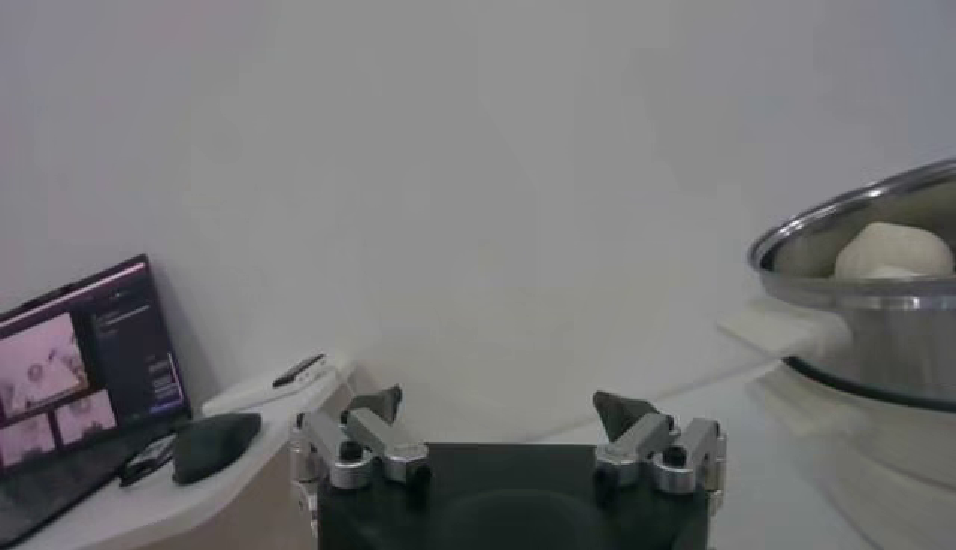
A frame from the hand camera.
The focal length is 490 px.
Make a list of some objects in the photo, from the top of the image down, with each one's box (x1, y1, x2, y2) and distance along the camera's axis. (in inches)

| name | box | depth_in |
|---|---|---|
| metal steamer pot | [748, 158, 956, 411] | 10.2 |
| black laptop | [0, 256, 190, 549] | 28.5 |
| white power strip | [202, 353, 353, 417] | 25.1 |
| black computer mouse | [173, 412, 261, 484] | 17.6 |

